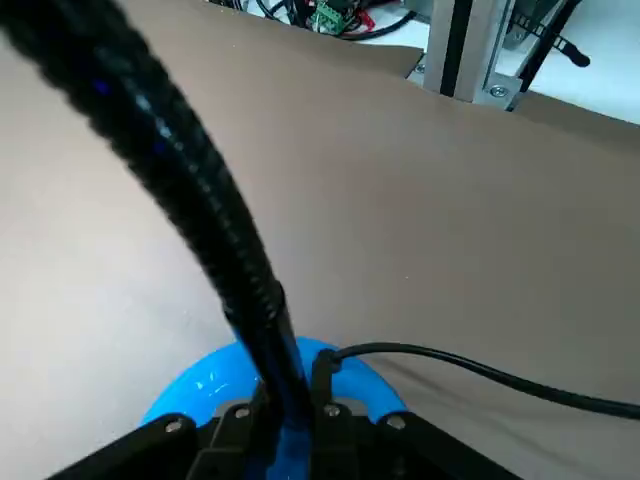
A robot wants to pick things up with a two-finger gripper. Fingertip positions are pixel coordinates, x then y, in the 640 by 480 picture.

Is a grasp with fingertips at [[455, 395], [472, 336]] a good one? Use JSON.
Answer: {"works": true}

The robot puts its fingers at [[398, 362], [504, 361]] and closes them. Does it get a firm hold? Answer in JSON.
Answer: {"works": false, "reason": "slips"}

